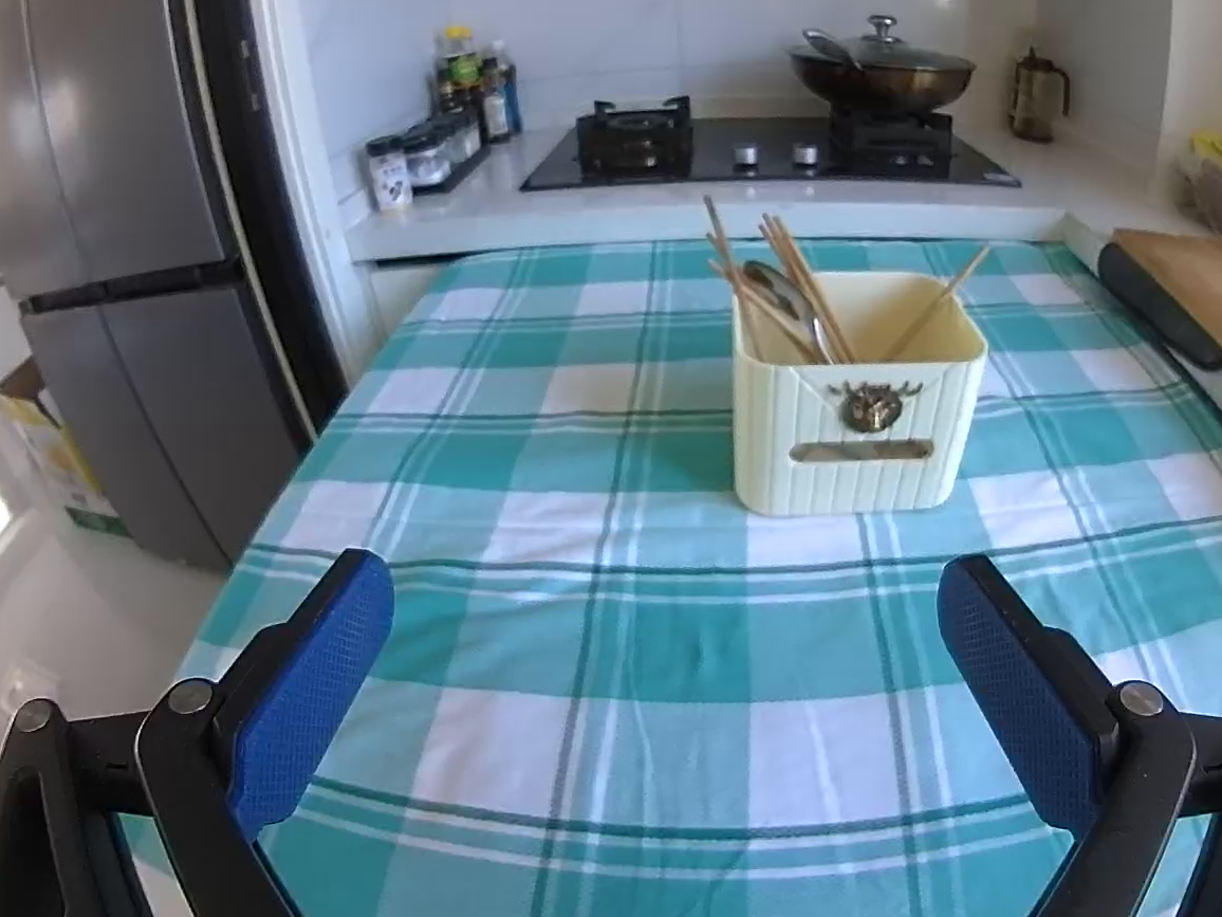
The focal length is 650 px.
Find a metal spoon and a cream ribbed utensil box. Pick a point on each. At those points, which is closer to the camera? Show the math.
Metal spoon: pixel (763, 275), depth: about 46.2 cm
Cream ribbed utensil box: pixel (834, 437), depth: about 40.1 cm
Comparison: 40.1 < 46.2
Closer: cream ribbed utensil box
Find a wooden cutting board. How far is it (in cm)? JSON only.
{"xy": [1216, 270], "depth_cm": 56.0}
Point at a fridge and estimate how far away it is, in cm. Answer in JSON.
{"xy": [188, 232], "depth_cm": 80.4}
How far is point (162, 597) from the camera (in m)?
1.24
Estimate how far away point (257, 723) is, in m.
0.06
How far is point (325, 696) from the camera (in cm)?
8.2
